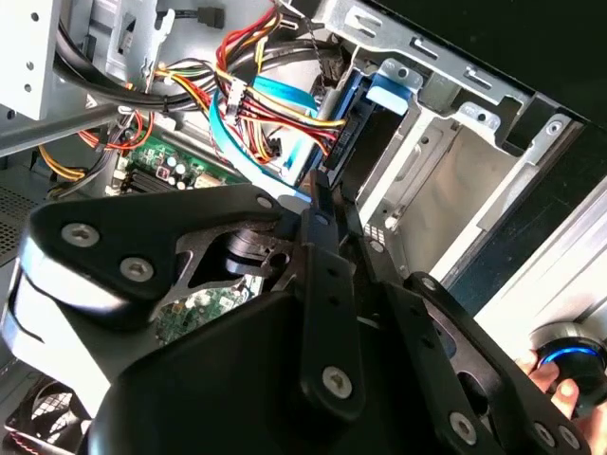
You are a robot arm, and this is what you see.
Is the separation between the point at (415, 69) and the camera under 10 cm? No
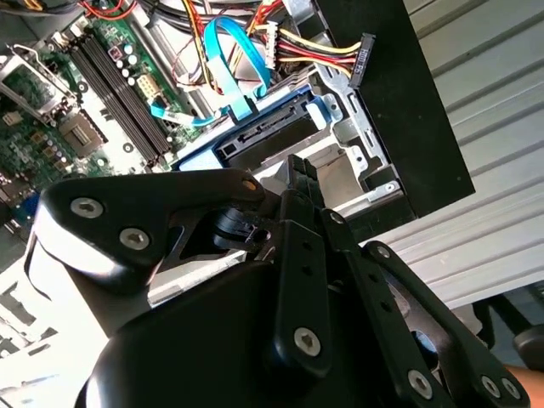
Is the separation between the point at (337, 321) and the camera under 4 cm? No
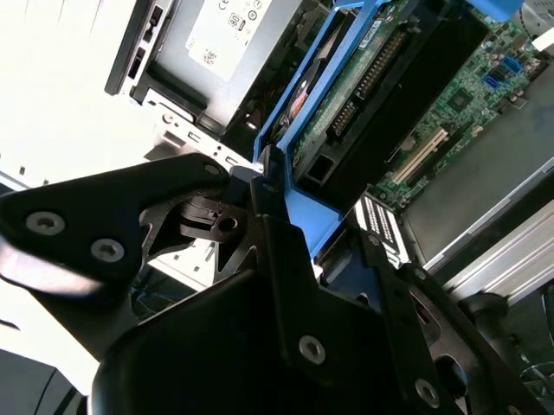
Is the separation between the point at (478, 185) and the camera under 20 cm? No
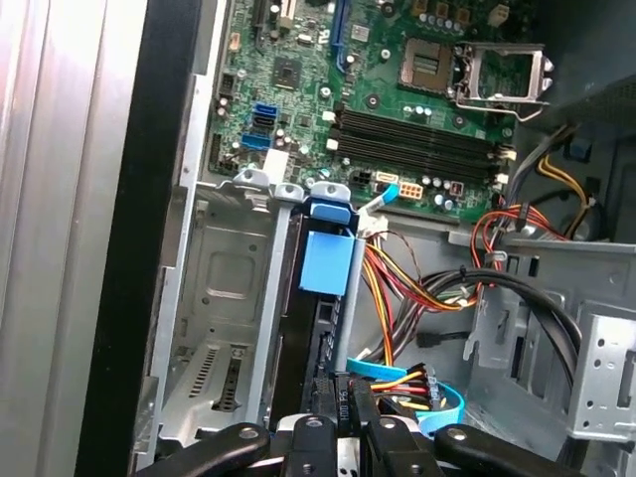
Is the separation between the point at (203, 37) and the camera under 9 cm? No
